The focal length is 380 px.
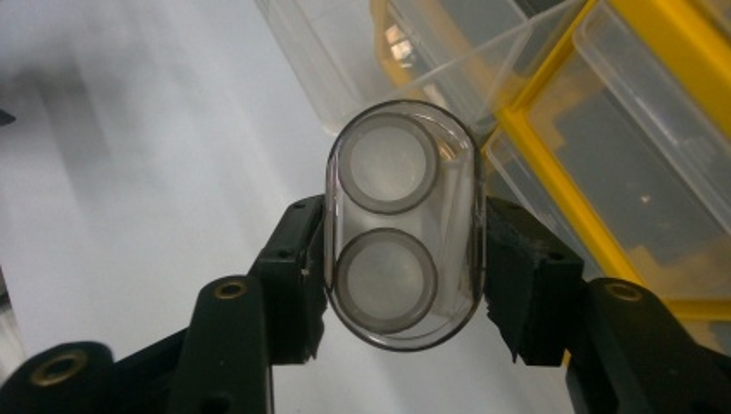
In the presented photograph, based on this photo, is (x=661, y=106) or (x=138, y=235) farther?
(x=138, y=235)

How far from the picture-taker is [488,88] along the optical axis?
0.568 ft

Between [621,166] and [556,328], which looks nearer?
[556,328]

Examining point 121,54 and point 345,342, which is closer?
point 345,342

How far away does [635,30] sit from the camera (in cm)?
11.8

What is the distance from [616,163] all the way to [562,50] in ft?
0.18

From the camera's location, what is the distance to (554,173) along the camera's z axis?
198 mm

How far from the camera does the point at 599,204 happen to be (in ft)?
0.61

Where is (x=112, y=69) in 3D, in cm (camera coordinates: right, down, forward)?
(-23.9, -13.0, 35.2)

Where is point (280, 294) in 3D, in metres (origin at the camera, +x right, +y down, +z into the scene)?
(-0.016, 0.017, 0.073)

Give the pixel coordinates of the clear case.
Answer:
(402,223)

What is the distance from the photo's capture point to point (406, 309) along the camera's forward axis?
0.265 feet

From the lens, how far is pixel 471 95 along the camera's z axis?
0.581ft

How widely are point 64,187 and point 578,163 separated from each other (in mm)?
392

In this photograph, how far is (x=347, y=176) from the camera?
0.260ft

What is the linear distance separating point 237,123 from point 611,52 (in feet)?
0.95

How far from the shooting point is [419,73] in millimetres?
295

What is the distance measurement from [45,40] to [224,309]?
44.8 cm
